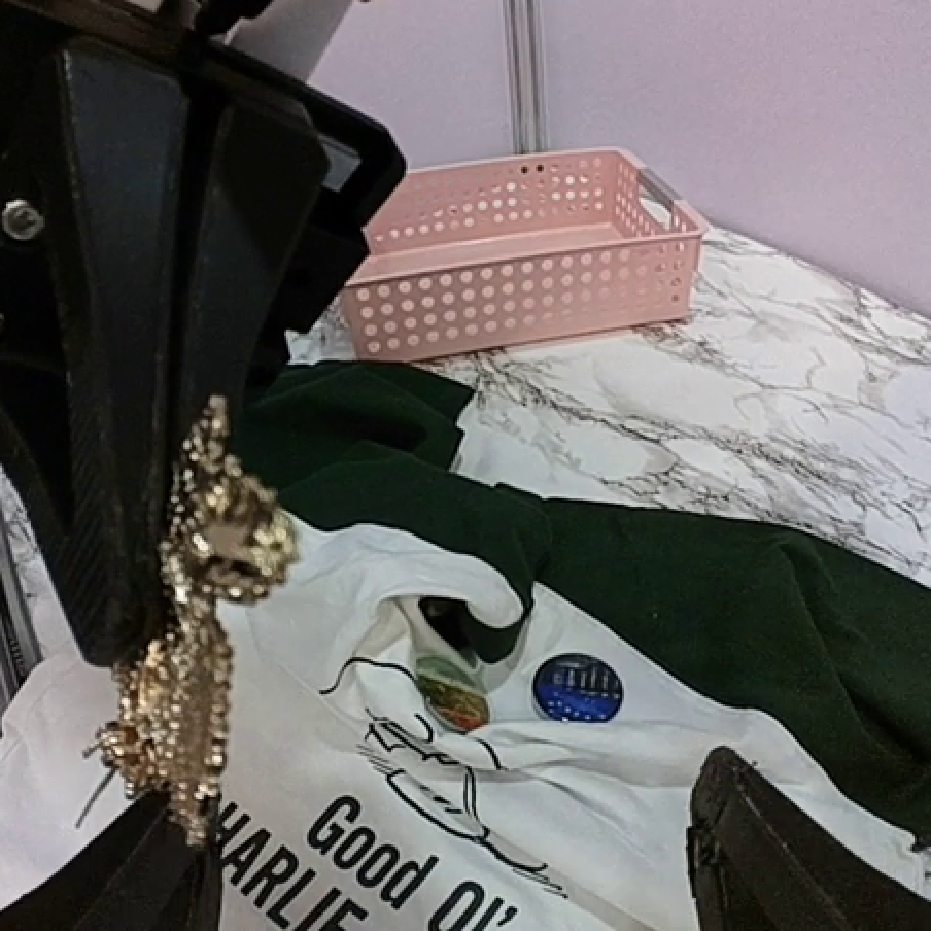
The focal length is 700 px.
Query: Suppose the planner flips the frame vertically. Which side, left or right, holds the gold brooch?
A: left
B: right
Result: A
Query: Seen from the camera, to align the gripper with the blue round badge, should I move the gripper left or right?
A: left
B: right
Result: B
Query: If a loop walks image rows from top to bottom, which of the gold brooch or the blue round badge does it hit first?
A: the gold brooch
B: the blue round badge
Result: A
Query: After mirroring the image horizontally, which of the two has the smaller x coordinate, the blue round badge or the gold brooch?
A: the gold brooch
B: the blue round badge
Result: B
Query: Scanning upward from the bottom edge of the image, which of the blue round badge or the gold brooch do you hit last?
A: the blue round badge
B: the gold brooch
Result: B
